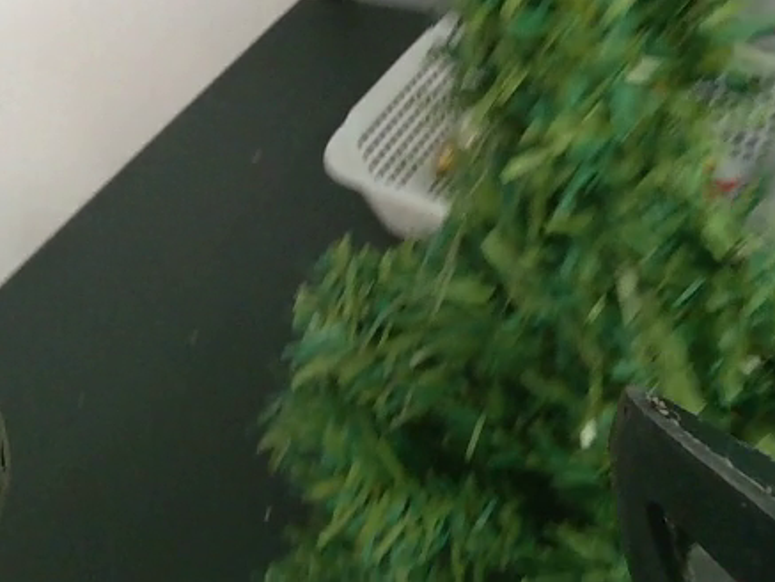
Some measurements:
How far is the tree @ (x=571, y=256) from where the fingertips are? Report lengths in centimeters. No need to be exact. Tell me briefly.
The tree @ (x=571, y=256) sits 6 centimeters from the gripper's fingertips.
